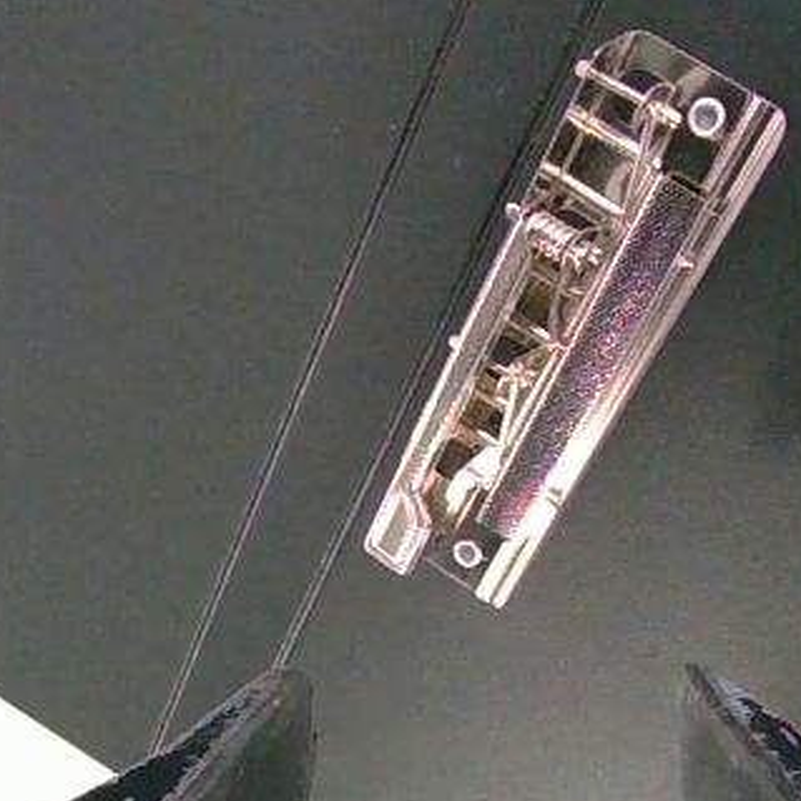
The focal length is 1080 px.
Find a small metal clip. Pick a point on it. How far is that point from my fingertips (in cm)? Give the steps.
Where the fingertips would meet: pixel (492, 689), depth ~ 14.9 cm
Small metal clip: pixel (573, 312), depth ~ 18.1 cm
Ahead = object depth - fingertip depth = 18.1 - 14.9 = 3.2 cm
Right of the fingertips ~ 1.4 cm
Down from the fingertips ~ -5.9 cm
Total distance = sqrt(ahead**2 + right**2 + down**2) = sqrt(3.2**2 + 1.4**2 + (-5.9)**2) = 6.9 cm
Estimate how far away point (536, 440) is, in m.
0.19
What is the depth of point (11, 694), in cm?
26.9
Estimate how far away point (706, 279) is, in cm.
17.1
